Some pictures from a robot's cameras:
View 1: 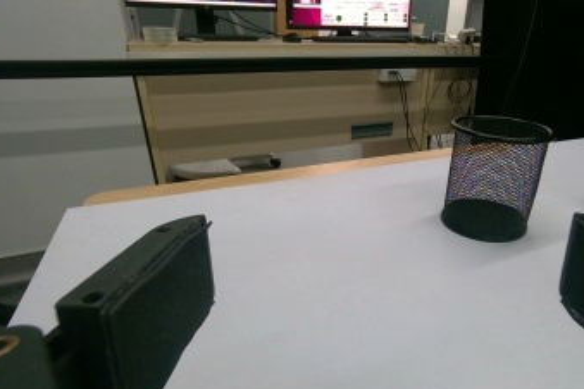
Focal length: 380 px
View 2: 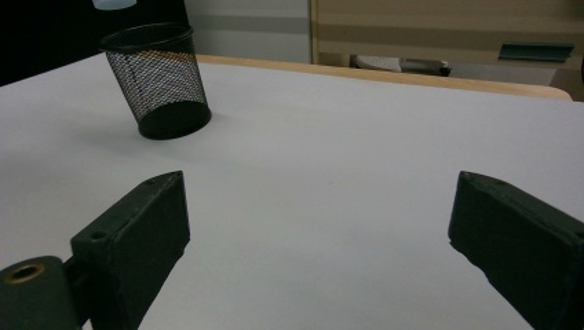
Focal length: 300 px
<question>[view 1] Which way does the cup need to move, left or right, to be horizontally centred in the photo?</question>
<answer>Left</answer>
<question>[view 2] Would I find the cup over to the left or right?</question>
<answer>Left</answer>
